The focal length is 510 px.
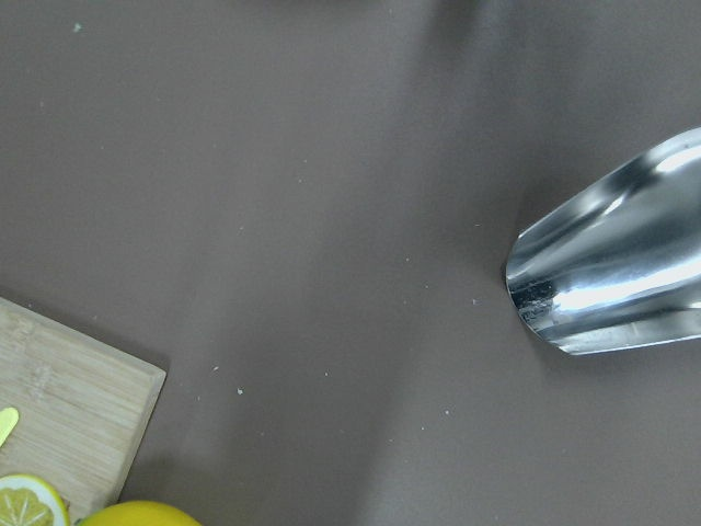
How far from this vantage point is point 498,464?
0.914 ft

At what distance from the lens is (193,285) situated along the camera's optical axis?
0.302m

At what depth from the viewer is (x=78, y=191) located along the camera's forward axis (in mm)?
313

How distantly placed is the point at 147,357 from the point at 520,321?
21.8 centimetres

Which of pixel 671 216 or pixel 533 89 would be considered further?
pixel 533 89

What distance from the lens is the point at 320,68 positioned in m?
0.301

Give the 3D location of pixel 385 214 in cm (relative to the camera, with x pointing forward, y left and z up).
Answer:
(29.2, -1.9, 2.7)

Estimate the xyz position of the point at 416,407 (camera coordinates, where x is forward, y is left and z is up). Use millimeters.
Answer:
(285, -36, -82)

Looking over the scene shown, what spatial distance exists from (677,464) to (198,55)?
35.8cm

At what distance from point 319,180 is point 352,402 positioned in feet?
0.426

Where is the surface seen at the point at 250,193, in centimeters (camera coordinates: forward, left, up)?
(30.1, 6.0, 4.0)

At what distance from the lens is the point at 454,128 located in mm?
290

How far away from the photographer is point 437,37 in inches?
11.58

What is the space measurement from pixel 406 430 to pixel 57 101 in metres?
0.293

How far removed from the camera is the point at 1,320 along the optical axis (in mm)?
295

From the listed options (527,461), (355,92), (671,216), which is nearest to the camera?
(671,216)

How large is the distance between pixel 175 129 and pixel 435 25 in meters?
0.166

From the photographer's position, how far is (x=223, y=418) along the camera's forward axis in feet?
0.970

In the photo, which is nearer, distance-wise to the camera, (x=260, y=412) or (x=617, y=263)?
(x=617, y=263)

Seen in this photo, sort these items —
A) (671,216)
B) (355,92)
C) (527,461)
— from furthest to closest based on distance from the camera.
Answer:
(355,92), (527,461), (671,216)

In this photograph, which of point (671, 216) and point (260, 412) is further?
point (260, 412)

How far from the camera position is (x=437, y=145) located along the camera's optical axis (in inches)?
11.45

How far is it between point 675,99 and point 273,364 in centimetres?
27.0
